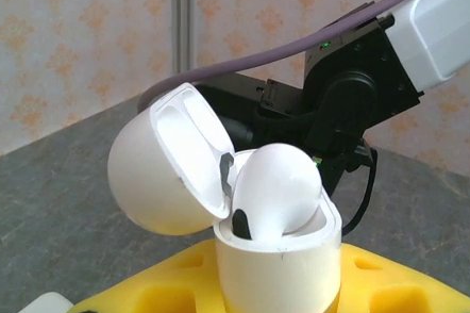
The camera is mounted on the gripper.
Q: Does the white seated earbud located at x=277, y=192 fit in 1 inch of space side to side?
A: Yes
